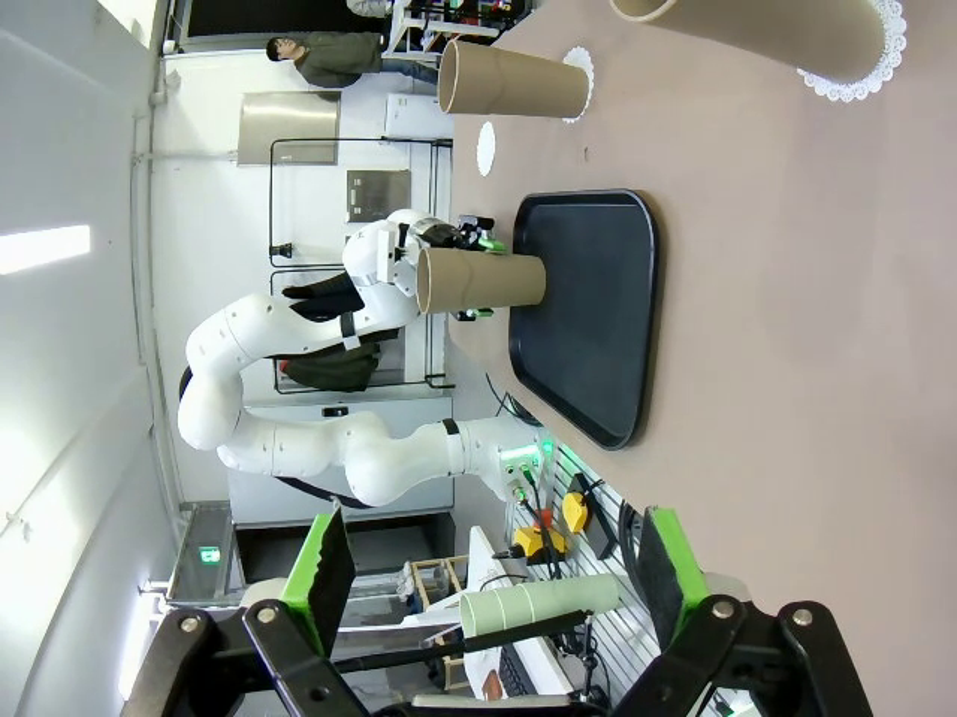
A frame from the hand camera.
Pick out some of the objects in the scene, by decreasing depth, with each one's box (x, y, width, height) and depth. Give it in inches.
1. metal cabinet: [229, 397, 224, 130]; 166.5 in
2. dark jacket: [280, 344, 101, 49]; 163.7 in
3. green exit sign: [199, 547, 22, 18]; 160.3 in
4. dark jacket: [295, 31, 86, 57]; 123.8 in
5. black keyboard: [498, 644, 39, 54]; 44.1 in
6. white paper doily: [477, 121, 19, 55]; 34.8 in
7. light green cup: [461, 574, 158, 64]; 30.0 in
8. black plastic tray: [508, 190, 151, 260]; 24.0 in
9. white paper doily: [562, 46, 32, 78]; 22.0 in

